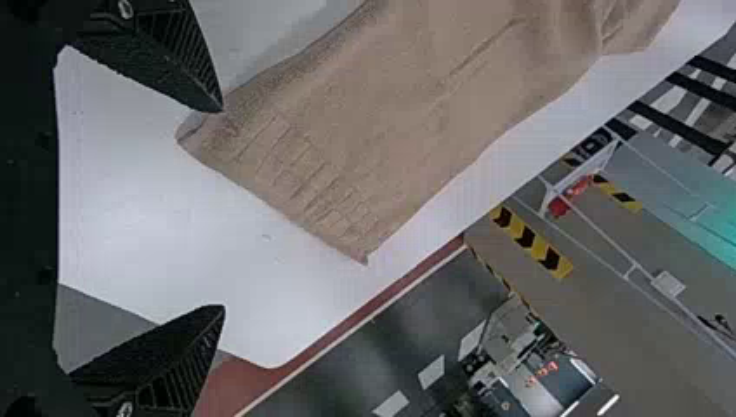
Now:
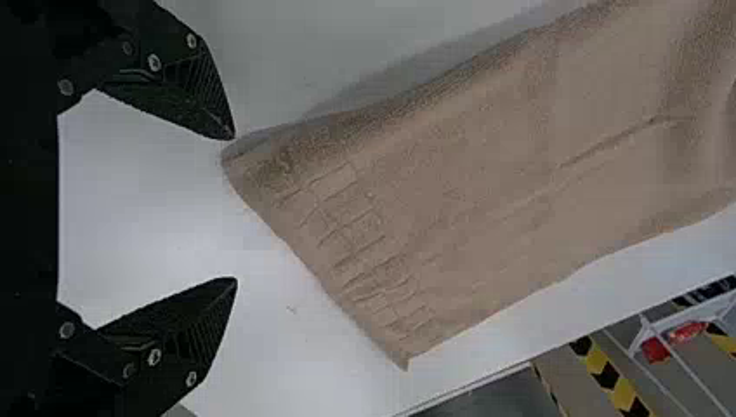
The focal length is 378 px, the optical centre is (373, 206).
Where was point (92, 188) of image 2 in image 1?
[80, 186]
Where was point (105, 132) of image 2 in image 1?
[79, 138]
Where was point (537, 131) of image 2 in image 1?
[423, 53]
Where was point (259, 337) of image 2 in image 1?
[244, 271]
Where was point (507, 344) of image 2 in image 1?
[441, 226]
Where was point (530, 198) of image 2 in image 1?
[430, 107]
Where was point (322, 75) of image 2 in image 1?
[245, 50]
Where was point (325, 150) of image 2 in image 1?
[262, 109]
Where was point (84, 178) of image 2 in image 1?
[71, 179]
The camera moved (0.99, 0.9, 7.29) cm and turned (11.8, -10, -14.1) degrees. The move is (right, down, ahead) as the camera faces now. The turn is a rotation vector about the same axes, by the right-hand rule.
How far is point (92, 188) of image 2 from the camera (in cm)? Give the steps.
Match in image 1: (80, 186)
Lens distortion: small
Without the rotation = (80, 186) rotated by (-11.8, 10, 14.1) degrees = (178, 206)
Disparity in x = 178 - 92 = 86 px
Pixels from centre = 178 - 373 = -195 px
Depth = (focal length * move right - pixels from centre * move ahead) / disparity = (378 * 0.99 - (-195) * 7.29) / 86 = (374.22 - (-1421.55)) / 86 = 1795.77 / 86 = 20.9 cm
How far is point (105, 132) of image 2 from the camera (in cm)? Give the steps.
Match in image 1: (79, 138)
Lens distortion: small
Without the rotation = (79, 138) rotated by (-11.8, 10, 14.1) degrees = (192, 166)
Disparity in x = 192 - 105 = 87 px
Pixels from centre = 192 - 373 = -181 px
Depth = (focal length * move right - pixels from centre * move ahead) / disparity = (378 * 0.99 - (-181) * 7.29) / 87 = (374.22 - (-1319.49)) / 87 = 1693.71 / 87 = 19.5 cm
